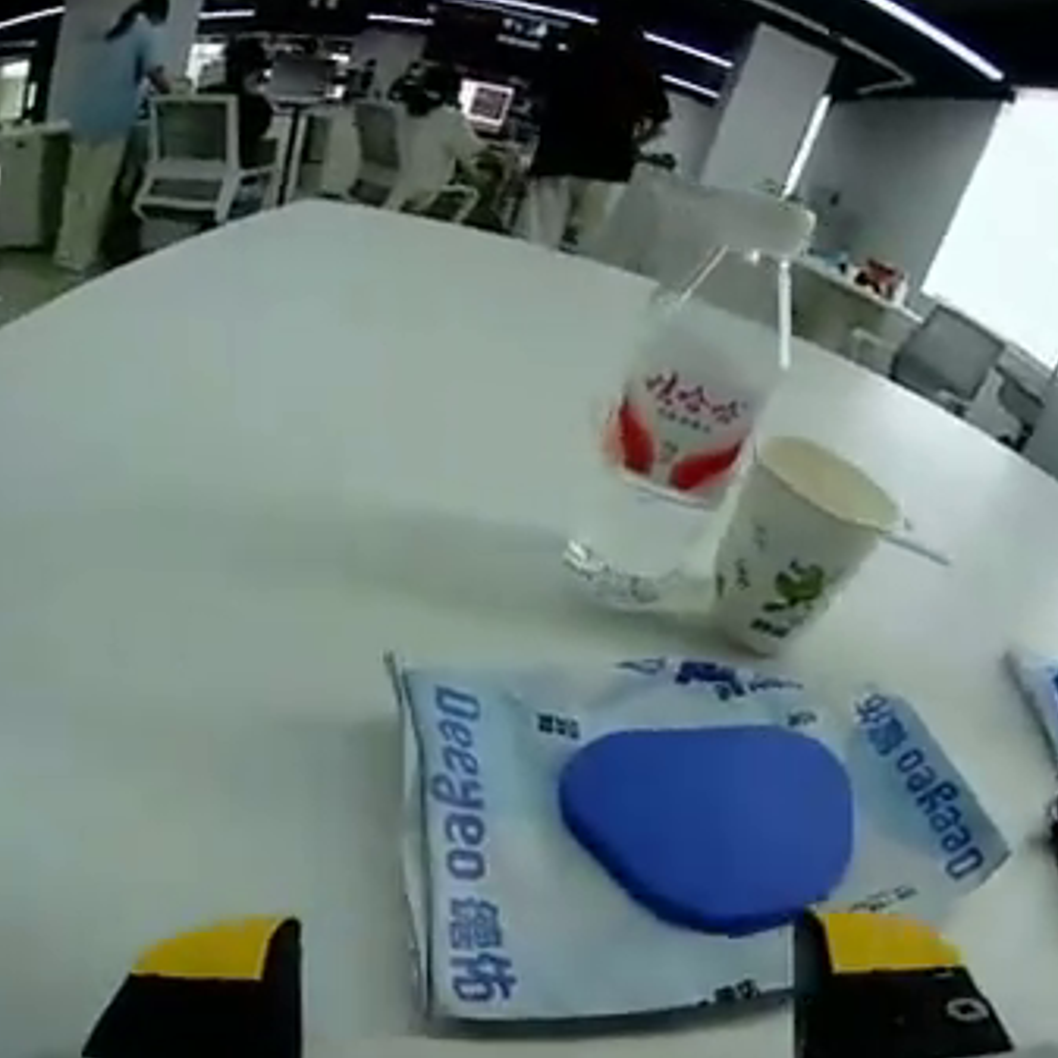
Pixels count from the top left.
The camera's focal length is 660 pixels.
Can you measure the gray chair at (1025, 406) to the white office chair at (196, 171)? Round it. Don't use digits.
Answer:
One hundred forty-five inches
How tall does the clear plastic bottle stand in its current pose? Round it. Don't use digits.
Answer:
Six inches
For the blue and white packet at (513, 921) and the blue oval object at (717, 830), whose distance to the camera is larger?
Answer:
The blue oval object
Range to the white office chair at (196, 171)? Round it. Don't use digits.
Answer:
Seventy-six inches
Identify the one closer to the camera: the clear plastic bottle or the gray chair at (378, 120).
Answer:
The clear plastic bottle
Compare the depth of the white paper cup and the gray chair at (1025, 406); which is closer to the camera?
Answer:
The white paper cup
